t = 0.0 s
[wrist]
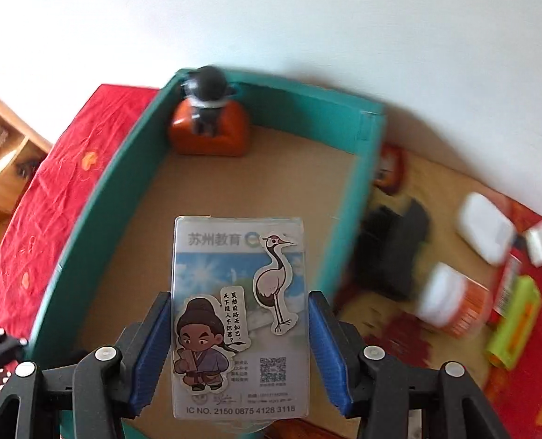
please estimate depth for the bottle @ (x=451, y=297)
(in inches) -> Around 6.6 inches
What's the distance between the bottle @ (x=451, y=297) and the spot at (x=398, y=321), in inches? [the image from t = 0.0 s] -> Around 1.9 inches
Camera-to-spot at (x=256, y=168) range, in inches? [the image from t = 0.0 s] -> Around 10.2 inches
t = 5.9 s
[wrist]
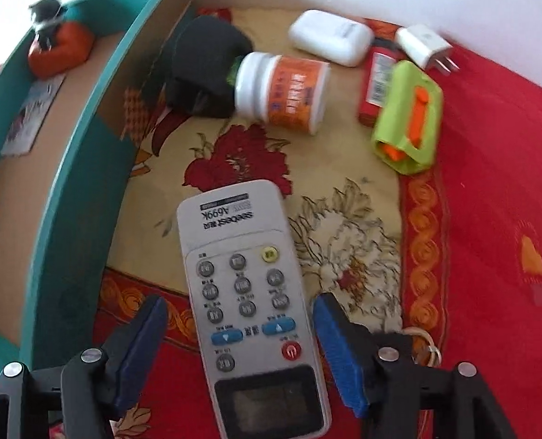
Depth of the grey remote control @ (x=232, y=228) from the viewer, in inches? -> Around 5.2 inches
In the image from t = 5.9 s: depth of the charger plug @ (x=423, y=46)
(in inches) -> Around 6.2 inches
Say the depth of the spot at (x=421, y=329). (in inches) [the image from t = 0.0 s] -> Around 7.7 inches
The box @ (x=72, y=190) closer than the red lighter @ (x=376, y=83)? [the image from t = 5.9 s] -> Yep
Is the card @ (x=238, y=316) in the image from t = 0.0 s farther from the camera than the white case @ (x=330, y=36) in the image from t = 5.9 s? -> Nope
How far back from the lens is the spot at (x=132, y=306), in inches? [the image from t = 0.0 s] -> Around 9.0 inches
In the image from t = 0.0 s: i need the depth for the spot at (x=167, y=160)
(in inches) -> Around 10.9 inches
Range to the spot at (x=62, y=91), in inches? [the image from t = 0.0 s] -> Around 16.7 inches
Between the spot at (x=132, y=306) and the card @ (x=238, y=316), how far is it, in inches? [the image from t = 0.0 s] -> Around 6.6 inches
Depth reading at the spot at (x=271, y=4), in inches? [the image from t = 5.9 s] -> Around 7.8 inches
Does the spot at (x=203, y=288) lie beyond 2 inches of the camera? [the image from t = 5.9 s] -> Yep
